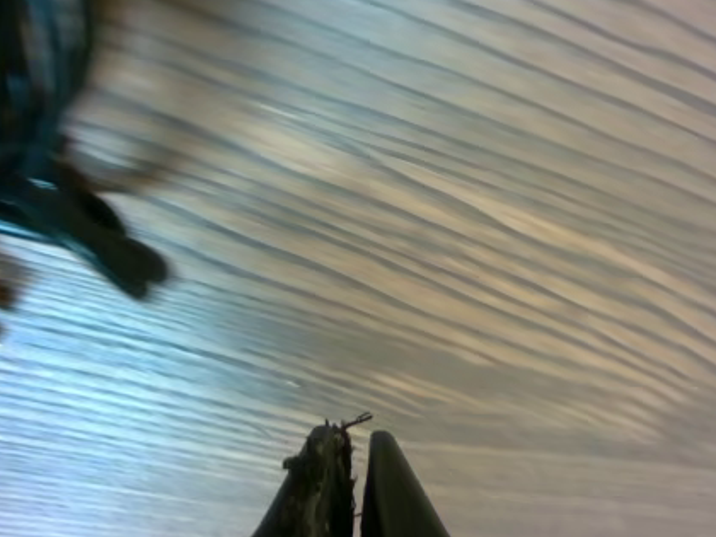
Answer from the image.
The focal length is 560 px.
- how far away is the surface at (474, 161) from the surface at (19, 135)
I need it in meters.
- 0.116 meters.
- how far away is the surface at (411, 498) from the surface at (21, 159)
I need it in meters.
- 0.116 meters.
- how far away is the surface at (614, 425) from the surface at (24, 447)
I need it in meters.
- 0.212 meters.
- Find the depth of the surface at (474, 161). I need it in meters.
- 0.159 meters.
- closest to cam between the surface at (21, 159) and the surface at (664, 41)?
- The surface at (21, 159).
